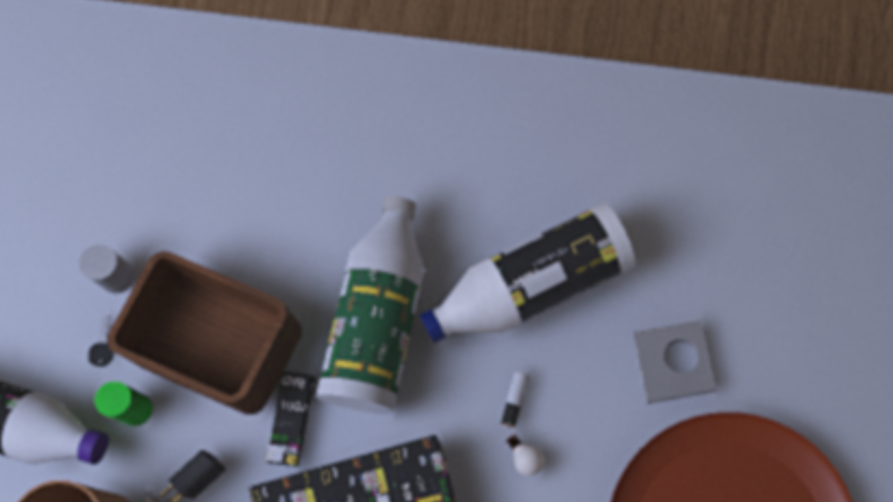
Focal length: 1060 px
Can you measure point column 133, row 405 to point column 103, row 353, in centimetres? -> 8.7
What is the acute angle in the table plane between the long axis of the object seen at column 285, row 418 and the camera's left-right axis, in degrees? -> 81
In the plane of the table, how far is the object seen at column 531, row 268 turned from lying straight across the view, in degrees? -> 26
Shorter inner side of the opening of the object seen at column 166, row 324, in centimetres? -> 9.0
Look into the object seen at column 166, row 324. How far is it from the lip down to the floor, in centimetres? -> 5.6
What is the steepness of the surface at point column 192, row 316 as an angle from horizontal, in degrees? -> 0
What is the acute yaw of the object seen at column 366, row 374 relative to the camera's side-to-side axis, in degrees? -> 78
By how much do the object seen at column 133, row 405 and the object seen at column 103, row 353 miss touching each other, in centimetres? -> 3.6
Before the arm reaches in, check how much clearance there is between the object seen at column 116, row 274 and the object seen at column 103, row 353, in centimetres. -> 2.2
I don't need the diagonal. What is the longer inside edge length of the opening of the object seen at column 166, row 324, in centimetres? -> 12.5
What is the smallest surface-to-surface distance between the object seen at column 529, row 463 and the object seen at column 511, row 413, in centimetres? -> 0.7
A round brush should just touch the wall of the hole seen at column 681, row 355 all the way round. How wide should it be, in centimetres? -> 3.3
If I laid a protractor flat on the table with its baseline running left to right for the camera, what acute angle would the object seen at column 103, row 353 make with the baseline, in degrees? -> 84
